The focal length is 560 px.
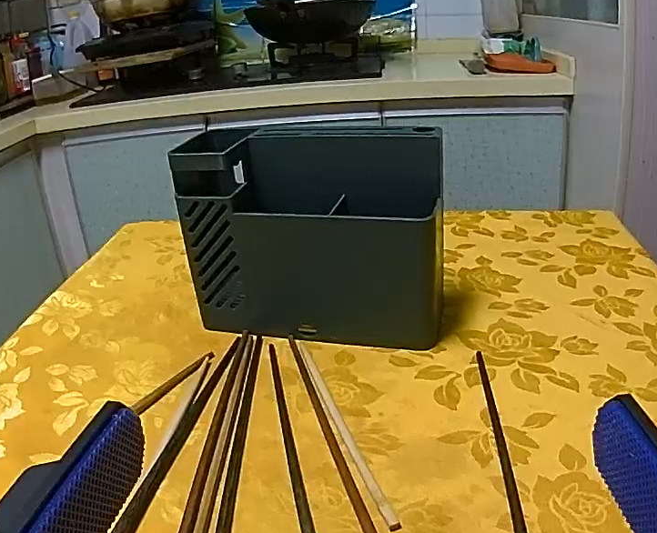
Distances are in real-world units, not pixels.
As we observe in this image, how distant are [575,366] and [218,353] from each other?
289mm

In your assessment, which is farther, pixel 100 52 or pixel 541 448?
pixel 100 52

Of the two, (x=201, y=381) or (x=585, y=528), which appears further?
(x=201, y=381)

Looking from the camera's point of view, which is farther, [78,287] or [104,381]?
[78,287]

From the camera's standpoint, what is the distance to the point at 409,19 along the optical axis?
1.501 metres

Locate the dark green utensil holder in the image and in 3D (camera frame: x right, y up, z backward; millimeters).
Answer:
(319,237), at (-7, 21, -420)

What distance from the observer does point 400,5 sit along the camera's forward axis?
1.485 m

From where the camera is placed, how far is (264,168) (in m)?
0.454

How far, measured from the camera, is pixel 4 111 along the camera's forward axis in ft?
4.181

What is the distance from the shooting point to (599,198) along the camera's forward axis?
91.6 cm

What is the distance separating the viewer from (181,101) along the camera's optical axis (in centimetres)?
110.3

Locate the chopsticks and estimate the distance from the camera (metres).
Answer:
(297, 478), 0.330 metres

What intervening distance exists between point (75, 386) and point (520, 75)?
1002mm

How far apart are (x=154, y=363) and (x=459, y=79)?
33.58 inches

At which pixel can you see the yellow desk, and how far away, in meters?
(601, 292), 0.487 meters

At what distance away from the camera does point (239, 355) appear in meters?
0.454

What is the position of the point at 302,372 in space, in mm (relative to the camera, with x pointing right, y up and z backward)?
(-20, -82, -429)

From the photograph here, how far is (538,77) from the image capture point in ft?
3.322

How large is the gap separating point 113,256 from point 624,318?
1.887 ft

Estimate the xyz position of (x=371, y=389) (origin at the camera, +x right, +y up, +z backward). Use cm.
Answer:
(3.1, -9.0, -40.4)
